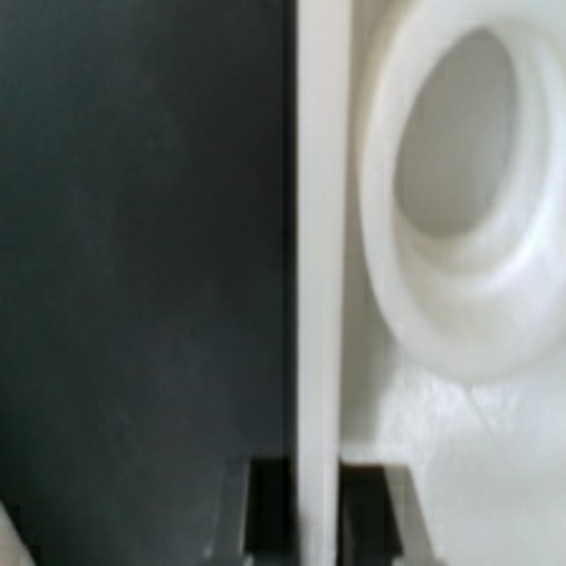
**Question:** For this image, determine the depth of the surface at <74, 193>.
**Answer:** 10.2 cm

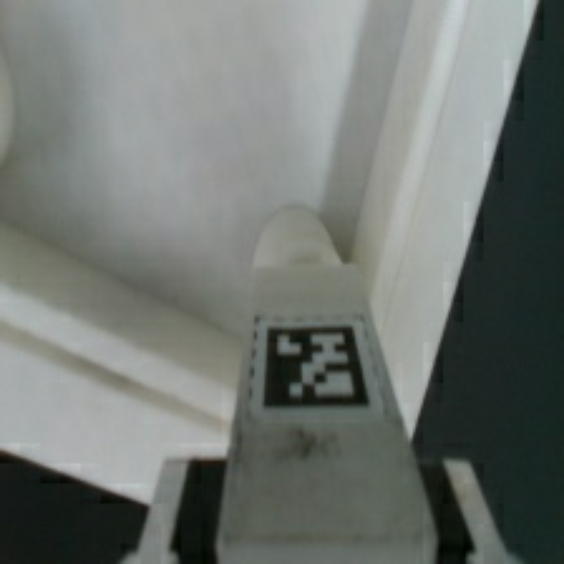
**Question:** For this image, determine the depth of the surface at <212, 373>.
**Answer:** 13.2 cm

